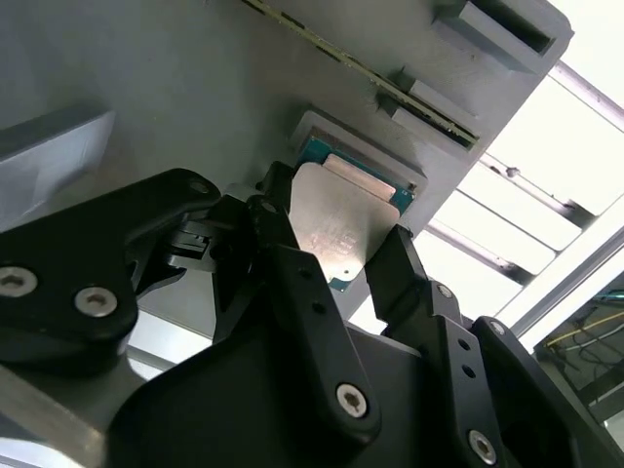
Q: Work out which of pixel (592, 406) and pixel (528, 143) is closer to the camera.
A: pixel (528, 143)
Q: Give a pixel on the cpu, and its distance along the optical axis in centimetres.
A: (336, 224), 14.2 centimetres
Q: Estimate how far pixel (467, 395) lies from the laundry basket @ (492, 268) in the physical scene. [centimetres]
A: I don't see any laundry basket in this image.
